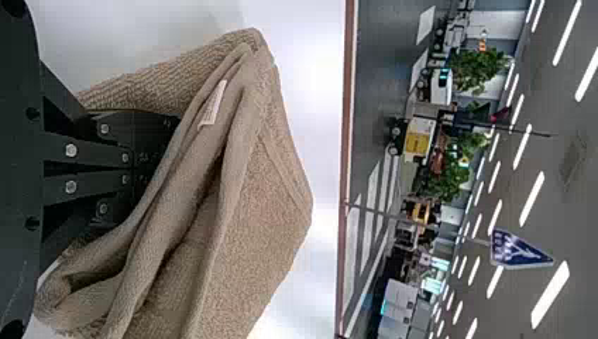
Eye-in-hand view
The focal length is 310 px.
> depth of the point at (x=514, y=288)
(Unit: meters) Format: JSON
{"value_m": 4.75}
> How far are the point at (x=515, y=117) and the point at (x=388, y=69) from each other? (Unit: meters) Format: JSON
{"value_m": 3.99}
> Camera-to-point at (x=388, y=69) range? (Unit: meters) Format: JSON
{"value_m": 3.56}
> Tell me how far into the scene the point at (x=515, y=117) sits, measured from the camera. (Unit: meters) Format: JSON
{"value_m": 5.94}
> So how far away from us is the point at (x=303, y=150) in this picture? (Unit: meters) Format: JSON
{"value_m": 0.39}
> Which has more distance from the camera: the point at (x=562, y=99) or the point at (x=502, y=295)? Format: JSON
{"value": "point at (x=502, y=295)"}
